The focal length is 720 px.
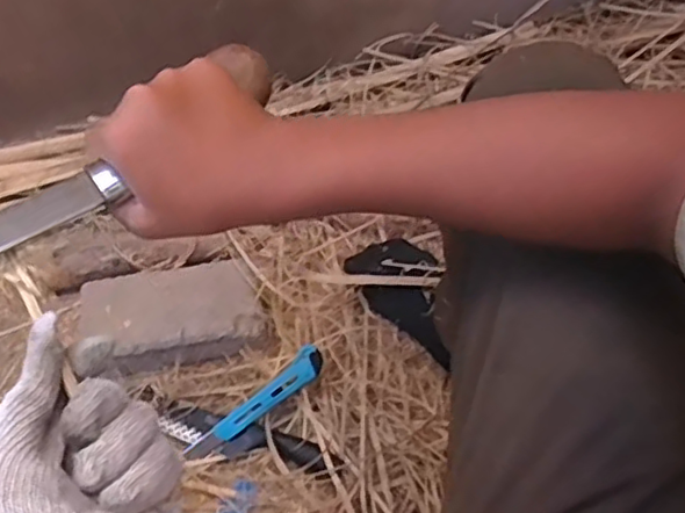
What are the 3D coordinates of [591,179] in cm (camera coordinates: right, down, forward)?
(12.1, -3.8, 34.9)

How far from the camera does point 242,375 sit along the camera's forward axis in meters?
0.848

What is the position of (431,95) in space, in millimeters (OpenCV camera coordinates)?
(119, -216, 966)

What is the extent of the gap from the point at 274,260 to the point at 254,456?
0.233 metres

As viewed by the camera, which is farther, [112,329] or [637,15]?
[637,15]

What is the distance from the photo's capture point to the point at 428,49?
101.1 centimetres

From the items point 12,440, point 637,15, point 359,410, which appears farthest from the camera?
point 637,15

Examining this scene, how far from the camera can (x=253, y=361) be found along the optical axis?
83.7 centimetres

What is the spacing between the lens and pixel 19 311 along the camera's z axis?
0.904m

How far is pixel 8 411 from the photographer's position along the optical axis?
35.1 cm

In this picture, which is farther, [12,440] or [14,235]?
[14,235]

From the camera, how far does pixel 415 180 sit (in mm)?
375

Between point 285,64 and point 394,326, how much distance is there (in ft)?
1.356

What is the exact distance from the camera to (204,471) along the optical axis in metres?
0.780

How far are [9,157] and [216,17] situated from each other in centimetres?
33.8

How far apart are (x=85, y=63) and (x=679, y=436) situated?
85.9 centimetres

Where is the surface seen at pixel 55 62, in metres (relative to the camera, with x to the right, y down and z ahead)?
(-0.378, -0.256, 0.946)

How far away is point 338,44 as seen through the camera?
3.300 ft

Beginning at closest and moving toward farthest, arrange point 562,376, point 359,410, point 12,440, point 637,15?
point 12,440
point 562,376
point 359,410
point 637,15

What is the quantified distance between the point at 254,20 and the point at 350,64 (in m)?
0.143

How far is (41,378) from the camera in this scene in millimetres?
363

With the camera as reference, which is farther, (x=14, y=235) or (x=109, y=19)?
(x=109, y=19)

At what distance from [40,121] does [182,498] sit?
1.901 ft
